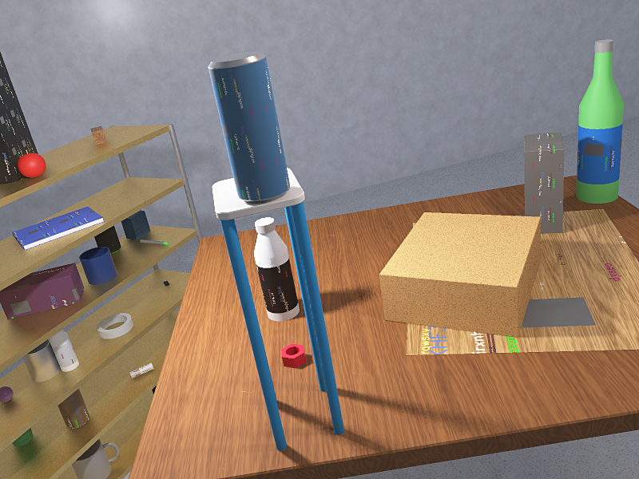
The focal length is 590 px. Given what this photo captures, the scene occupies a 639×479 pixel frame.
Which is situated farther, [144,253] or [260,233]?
[144,253]

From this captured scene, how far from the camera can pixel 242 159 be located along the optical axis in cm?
54.5

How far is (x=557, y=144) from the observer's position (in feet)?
3.35

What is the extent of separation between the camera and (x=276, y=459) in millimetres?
677

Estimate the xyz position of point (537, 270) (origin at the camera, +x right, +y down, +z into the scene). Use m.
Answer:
(0.352, 0.050, 0.952)

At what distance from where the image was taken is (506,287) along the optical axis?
2.565 ft

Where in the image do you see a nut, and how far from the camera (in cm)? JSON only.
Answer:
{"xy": [293, 355], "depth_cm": 82.5}

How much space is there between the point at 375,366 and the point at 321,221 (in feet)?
1.75

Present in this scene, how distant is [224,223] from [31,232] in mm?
1200

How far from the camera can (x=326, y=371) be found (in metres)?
0.66

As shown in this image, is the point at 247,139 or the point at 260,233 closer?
the point at 247,139

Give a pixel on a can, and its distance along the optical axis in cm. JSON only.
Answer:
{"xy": [250, 126], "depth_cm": 53.0}

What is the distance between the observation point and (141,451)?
0.72m

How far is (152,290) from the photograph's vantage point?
1937 millimetres

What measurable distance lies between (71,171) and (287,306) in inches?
32.50

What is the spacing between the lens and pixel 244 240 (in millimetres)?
1256

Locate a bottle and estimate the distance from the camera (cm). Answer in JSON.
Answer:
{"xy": [275, 272], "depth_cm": 90.6}

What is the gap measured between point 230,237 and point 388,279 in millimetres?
350

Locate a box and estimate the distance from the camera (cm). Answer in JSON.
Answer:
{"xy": [545, 180], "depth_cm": 102.9}

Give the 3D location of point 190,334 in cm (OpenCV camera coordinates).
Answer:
(-20.8, 15.4, 94.8)

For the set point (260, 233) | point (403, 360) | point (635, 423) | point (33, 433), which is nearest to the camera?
point (635, 423)
